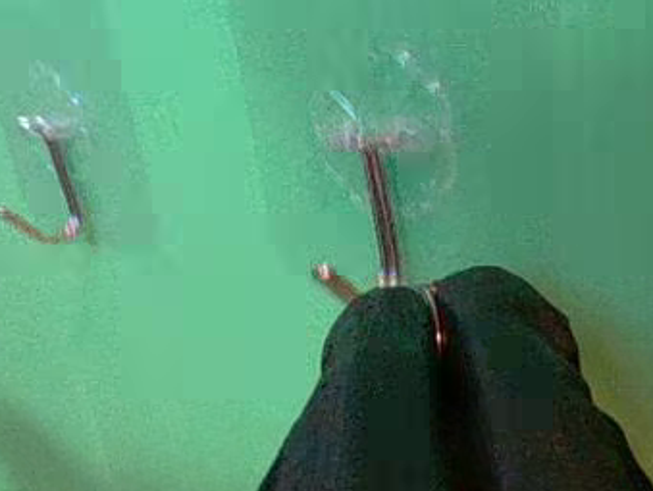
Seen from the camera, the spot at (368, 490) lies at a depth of 6.3 centimeters.
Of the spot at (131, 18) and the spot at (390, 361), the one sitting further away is the spot at (131, 18).
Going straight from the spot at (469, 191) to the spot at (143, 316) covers 9.4 centimeters.
